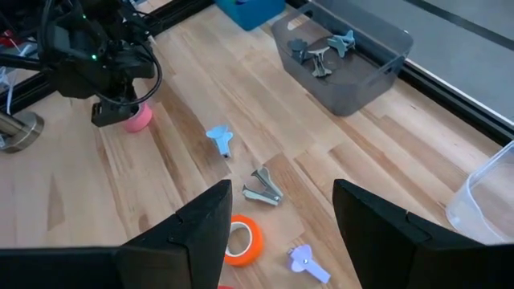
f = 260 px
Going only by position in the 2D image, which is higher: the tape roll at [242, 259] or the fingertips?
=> the fingertips
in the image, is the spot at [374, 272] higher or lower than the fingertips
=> lower
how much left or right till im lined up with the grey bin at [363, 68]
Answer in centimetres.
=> right 16.9 cm
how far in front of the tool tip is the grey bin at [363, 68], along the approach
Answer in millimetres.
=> 388 mm
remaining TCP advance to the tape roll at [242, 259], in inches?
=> 6.0 in
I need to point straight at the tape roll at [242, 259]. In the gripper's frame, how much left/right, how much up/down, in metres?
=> left 0.035 m / down 0.186 m
